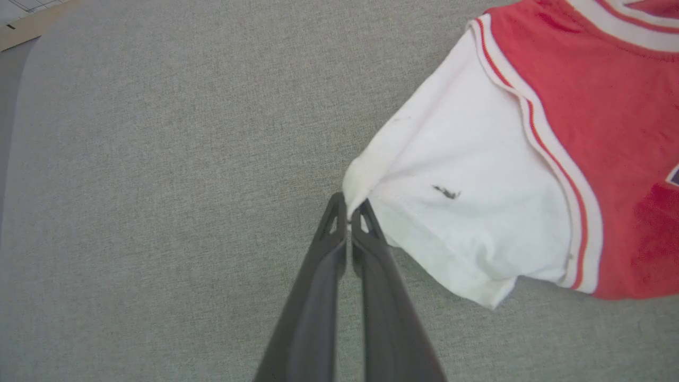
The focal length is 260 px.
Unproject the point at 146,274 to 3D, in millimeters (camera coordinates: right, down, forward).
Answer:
(-130, 63, 169)

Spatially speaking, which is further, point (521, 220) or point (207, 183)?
point (207, 183)

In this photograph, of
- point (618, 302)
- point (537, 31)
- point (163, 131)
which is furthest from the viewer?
point (163, 131)

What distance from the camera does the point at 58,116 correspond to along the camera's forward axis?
213 mm

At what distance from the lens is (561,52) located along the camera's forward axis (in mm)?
149

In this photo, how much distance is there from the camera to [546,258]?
0.427 ft

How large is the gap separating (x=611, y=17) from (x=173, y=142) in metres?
0.294

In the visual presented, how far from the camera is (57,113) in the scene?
215 mm

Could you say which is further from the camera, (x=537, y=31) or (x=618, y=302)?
(x=537, y=31)

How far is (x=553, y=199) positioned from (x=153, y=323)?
0.825 ft

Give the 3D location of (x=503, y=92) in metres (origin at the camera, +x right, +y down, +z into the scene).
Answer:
(0.096, -0.052, 0.149)

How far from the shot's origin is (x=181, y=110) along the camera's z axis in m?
0.186

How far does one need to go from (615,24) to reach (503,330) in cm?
19.2

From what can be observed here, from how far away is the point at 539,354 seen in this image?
0.438 feet

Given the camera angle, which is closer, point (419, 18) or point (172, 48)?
point (419, 18)

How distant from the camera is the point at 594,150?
0.444 ft

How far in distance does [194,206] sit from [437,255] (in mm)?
153

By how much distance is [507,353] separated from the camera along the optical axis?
13.5cm

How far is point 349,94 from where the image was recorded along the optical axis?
0.550 ft

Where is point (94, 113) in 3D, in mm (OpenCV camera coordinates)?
(-200, -55, 203)

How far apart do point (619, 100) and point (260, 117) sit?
21.5 centimetres

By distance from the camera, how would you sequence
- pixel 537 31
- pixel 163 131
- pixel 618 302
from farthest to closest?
pixel 163 131
pixel 537 31
pixel 618 302

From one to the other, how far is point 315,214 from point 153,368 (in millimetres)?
147
